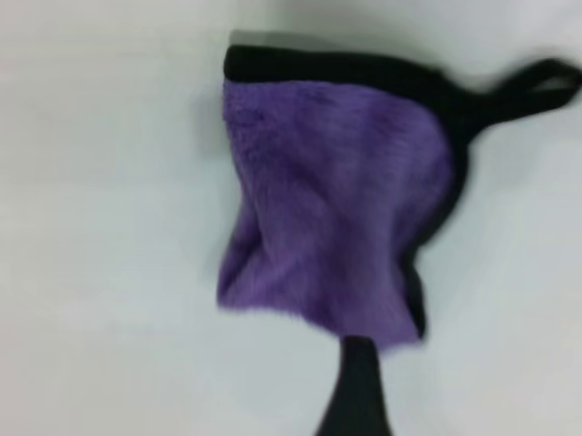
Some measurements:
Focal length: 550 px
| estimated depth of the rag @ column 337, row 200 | 21.8 cm |
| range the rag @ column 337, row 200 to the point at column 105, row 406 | 16.5 cm |
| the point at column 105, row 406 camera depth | 28.4 cm |
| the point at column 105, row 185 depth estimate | 22.2 cm |
